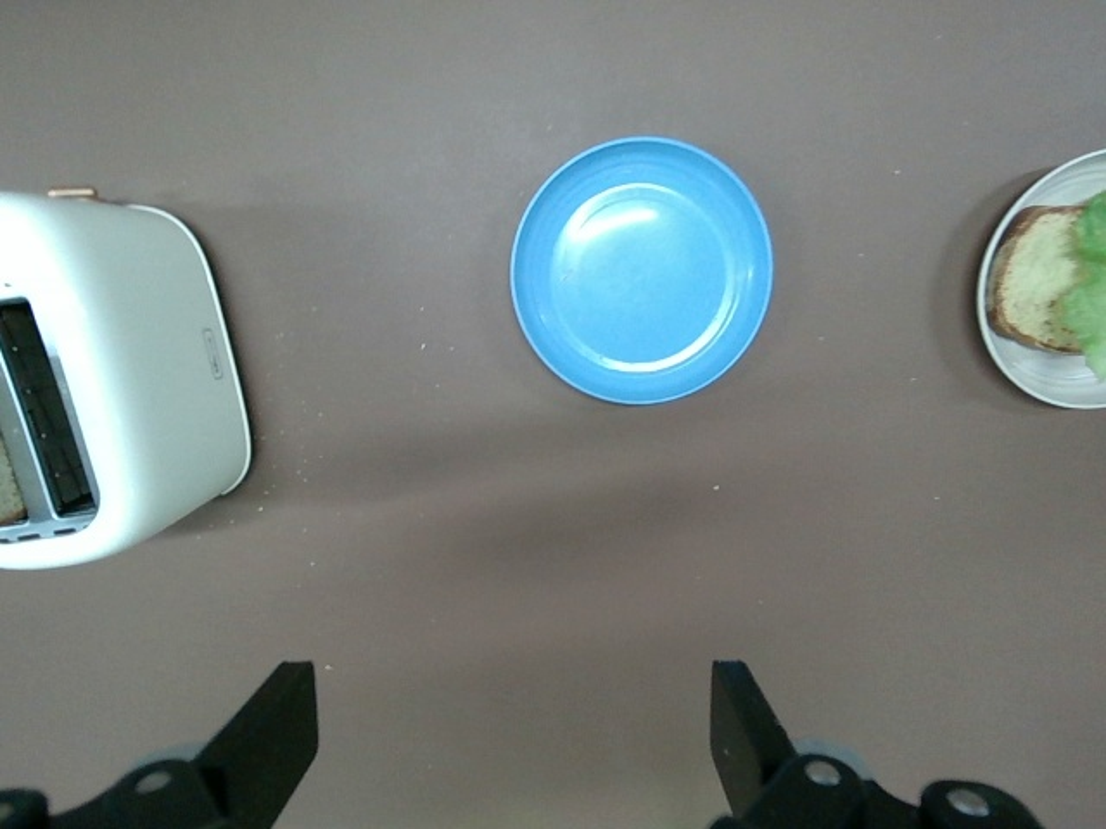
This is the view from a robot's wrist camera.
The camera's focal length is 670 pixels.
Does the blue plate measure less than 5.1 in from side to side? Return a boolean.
False
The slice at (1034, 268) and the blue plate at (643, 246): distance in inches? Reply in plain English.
Around 11.9 in, point to point.
